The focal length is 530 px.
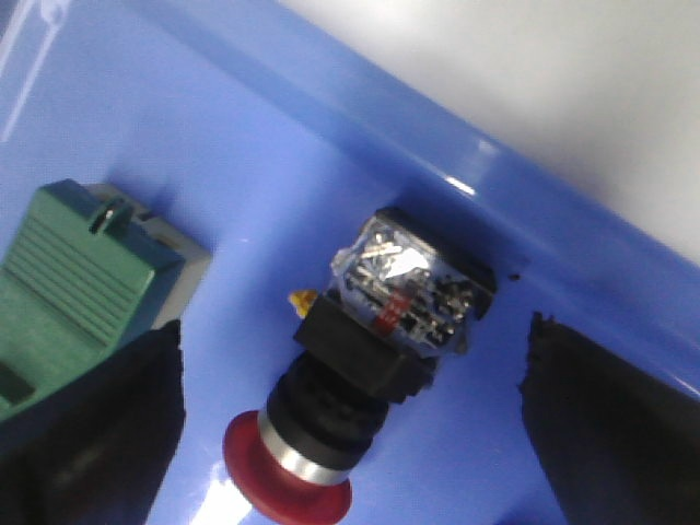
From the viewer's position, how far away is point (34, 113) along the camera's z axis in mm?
182

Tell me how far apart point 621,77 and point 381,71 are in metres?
0.066

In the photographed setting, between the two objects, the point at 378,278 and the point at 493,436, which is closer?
the point at 378,278

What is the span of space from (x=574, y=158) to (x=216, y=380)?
0.128m

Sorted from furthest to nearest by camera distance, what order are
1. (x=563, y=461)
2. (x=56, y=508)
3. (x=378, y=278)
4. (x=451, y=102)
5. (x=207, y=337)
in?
(x=207, y=337)
(x=451, y=102)
(x=378, y=278)
(x=563, y=461)
(x=56, y=508)

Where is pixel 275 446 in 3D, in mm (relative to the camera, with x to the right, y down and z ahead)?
(-19, 52, 135)

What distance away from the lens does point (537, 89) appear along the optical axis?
146mm

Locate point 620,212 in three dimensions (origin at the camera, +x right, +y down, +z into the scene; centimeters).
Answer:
(7.2, -0.7, 14.4)

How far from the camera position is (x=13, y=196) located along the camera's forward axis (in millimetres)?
187

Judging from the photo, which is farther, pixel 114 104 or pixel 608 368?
pixel 114 104

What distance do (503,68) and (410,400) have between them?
0.099 m

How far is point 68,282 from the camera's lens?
152 millimetres

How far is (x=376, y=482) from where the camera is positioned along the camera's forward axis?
6.50 inches

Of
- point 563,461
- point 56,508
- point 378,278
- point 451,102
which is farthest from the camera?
point 451,102

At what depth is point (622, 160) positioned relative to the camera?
0.467 ft

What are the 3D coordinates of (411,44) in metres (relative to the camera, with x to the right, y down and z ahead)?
(0.017, -0.055, 0.153)

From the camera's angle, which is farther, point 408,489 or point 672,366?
point 408,489

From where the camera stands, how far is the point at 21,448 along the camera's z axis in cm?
6.3

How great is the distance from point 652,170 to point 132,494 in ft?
0.456

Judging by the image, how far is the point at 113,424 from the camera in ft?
0.265

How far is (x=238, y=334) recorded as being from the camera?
17.1 centimetres

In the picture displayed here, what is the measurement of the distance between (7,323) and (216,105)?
8.8 centimetres
